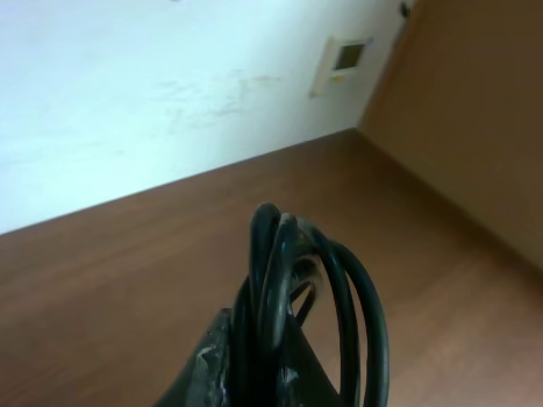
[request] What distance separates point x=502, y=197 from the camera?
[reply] I'd estimate 0.807 m.
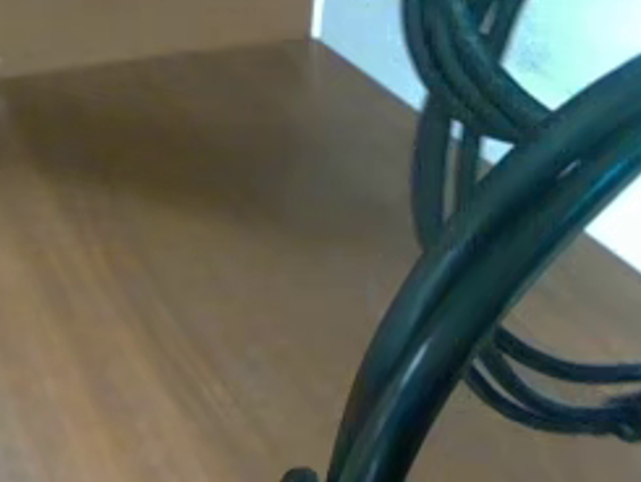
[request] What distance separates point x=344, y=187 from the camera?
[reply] I'd estimate 0.828 m.
